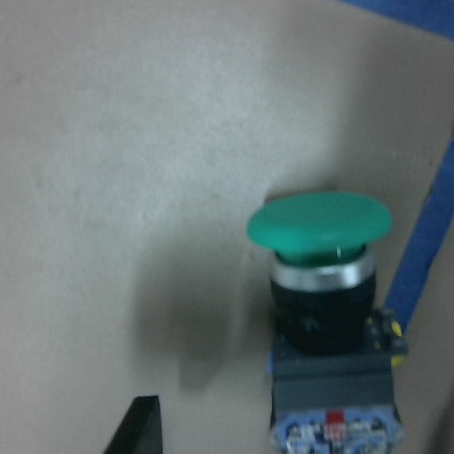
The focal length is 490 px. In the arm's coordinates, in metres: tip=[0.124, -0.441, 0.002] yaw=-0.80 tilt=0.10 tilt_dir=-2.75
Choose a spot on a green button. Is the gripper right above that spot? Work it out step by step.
Green button: pixel (321, 228)
Where the gripper would land: (307, 404)
Error right in the image ~ 0.004 m
Error up in the image ~ 0.064 m
Image right, in the arm's axes = (cos(yaw), sin(yaw)) = (cos(-0.80), sin(-0.80)) = (0.697, -0.717)
Image up, in the arm's axes = (-sin(yaw), cos(yaw)) = (0.717, 0.697)
Move = error right * image right + error up * image up = 0.004 * (0.697, -0.717) + 0.064 * (0.717, 0.697) = (0.049, 0.042) m
Target = tip + move = (0.124, -0.441) + (0.049, 0.042) = (0.173, -0.399) m
Distance to move = sqrt(0.049**2 + 0.042**2) = 0.065 m
Lined up (within 0.02 m)? 0.065 >= 0.02, so no
